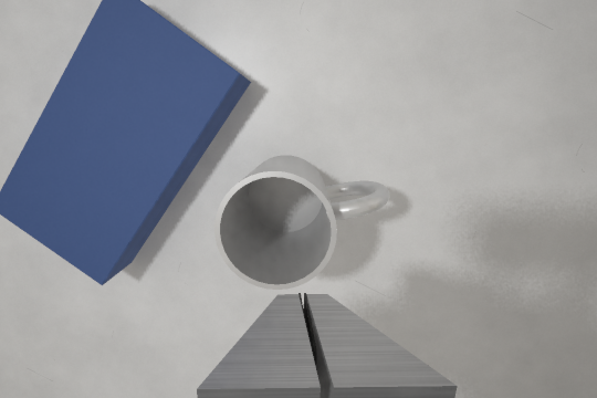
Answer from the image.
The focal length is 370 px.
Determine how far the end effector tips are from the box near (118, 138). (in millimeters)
The fingertips are 196 mm from the box near (118, 138).
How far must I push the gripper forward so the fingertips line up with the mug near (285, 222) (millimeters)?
About 184 mm, forward only.
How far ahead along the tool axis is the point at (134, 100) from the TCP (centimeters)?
About 16 cm along the axis.
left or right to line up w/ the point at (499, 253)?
Right!
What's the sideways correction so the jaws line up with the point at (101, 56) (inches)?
From here, 5 in to the left.
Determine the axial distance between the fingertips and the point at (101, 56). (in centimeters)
17 cm more.
